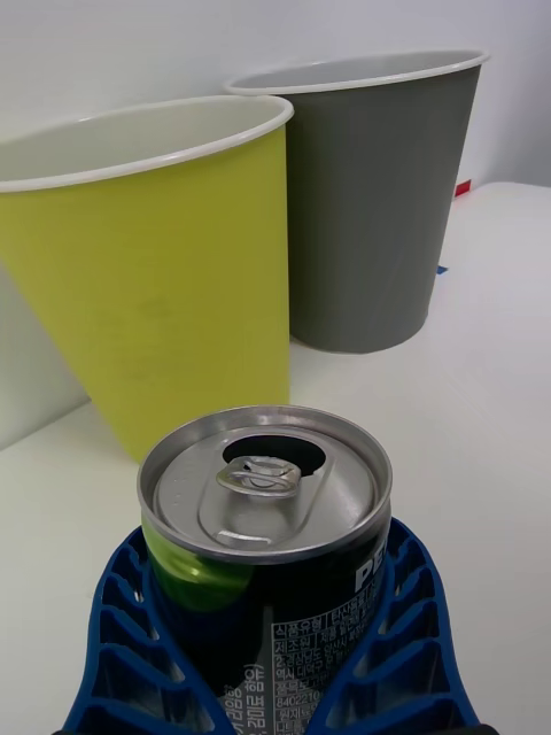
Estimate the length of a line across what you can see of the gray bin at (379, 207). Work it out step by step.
Actual size ≈ 29.8 cm
Opposite edges: (354, 60), (394, 346)
Size in the image = √((394 − 354)² + (346 − 60)²) = 289 px
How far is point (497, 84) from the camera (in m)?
0.643
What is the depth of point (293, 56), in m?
0.429
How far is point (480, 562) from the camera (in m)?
0.272
